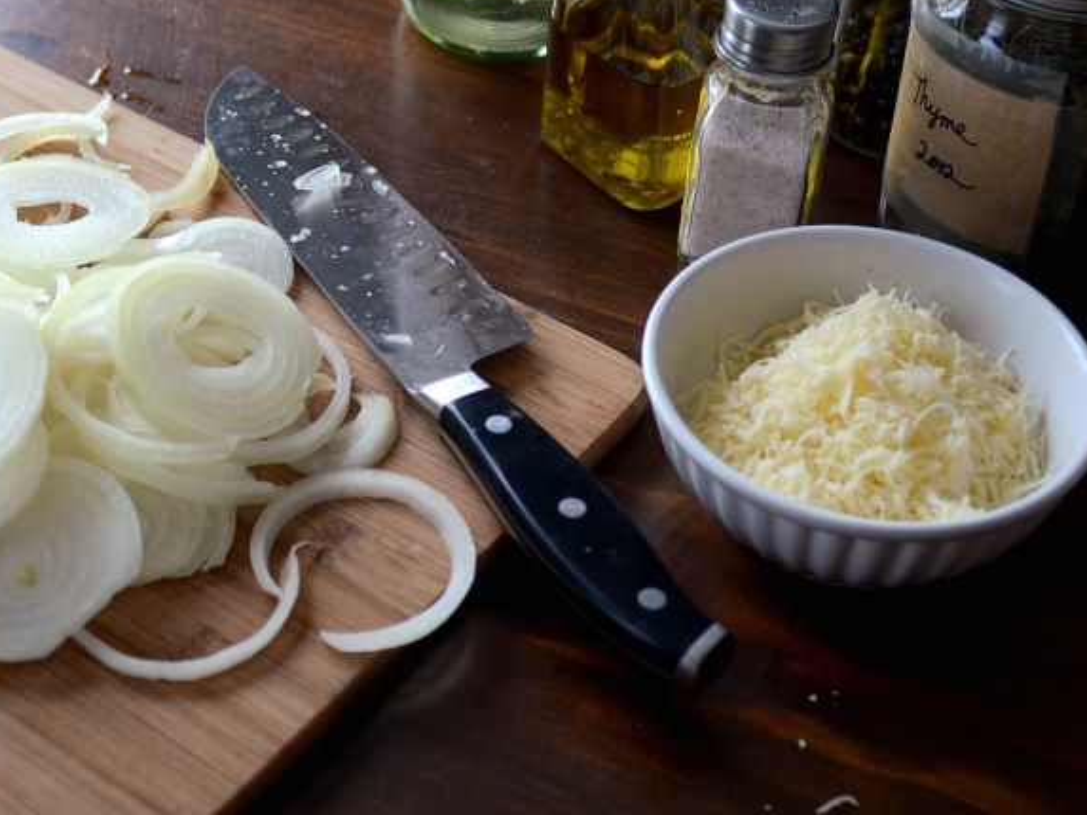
How far does the camera sit from the santoku knife? Tell me briefly.
Answer: The camera is 747 mm from the santoku knife.
the santoku knife, width
Tell me briefly.
Answer: 38 mm, roughly.
how long is the grated cheese pile
Tell me briefly.
Answer: 95 mm, roughly.
What's the z-distance of the white ceramic bowl from the camera? Tell me briefly.
Answer: 738 mm, roughly.
Tell me the distance from the viewpoint to the glass canister at (1044,54). Tell me briefly.
Answer: Somewhere near 710 mm.
